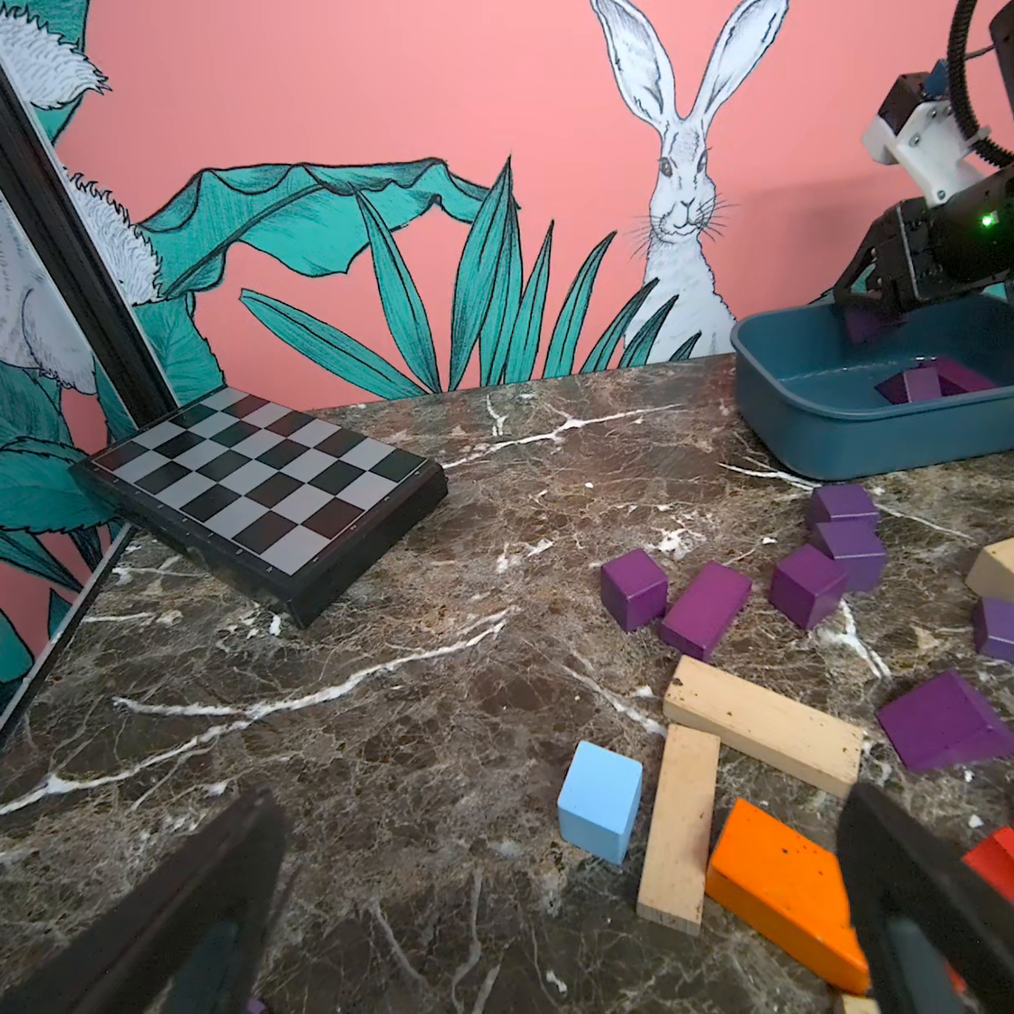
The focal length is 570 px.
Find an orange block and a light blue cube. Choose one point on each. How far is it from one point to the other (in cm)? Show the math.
Orange block: pixel (771, 874), depth ≈ 21.1 cm
Light blue cube: pixel (607, 776), depth ≈ 24.2 cm
Gap across the image ≈ 6.2 cm
Depth gap = 24.2 − 21.1 = 3.1 cm
Distance = √(gap across the image² + depth gap²) = √(6.2² + 3.1²) = 6.9 cm
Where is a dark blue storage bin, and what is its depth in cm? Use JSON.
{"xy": [816, 410], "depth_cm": 38.0}
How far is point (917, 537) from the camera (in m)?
0.376
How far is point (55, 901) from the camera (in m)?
0.248
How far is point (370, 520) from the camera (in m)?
0.385
